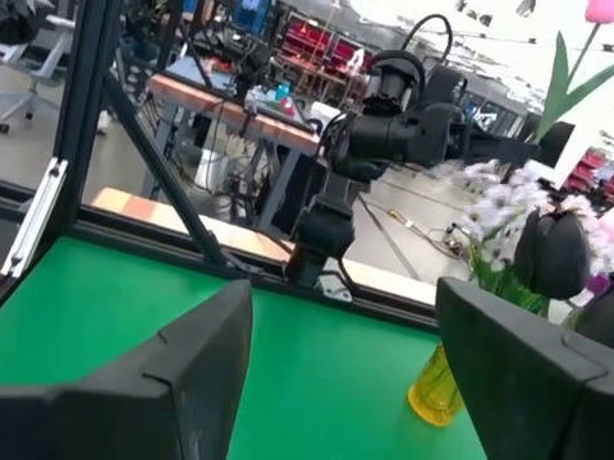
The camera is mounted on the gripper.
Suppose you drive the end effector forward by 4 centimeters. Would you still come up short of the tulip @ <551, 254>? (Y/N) Y.
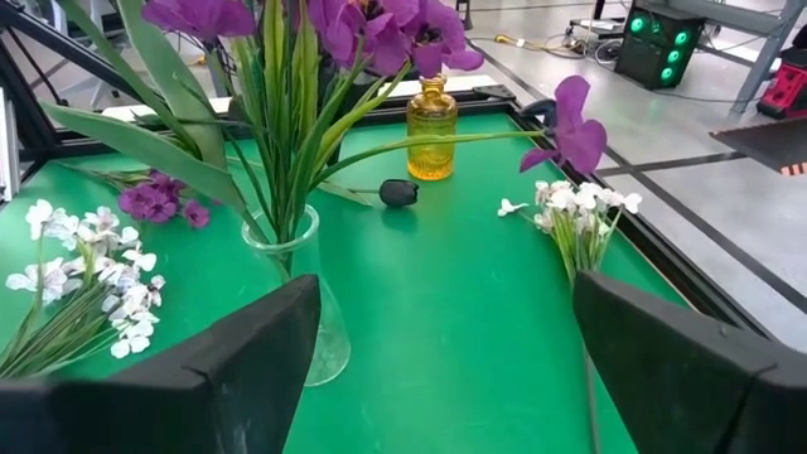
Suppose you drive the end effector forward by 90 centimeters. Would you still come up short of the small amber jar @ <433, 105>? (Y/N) N.
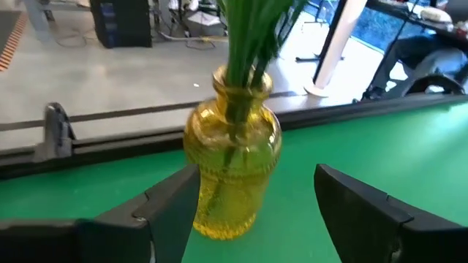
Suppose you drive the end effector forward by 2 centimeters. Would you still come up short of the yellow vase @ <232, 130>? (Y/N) Y.
